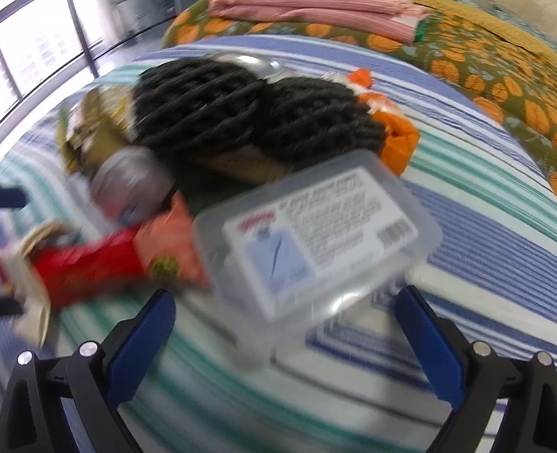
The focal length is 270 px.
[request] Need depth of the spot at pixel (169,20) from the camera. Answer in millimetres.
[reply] Approximately 1279 mm.
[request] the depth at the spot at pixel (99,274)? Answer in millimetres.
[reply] Maybe 98 mm.
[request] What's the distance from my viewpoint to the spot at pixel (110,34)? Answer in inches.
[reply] Depth: 70.8 in.
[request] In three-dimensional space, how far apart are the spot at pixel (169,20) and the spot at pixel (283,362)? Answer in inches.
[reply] About 78.8 in apart.
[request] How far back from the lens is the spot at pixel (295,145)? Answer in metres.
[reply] About 0.110 m from the camera.
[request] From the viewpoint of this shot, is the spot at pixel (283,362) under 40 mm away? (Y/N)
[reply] N.
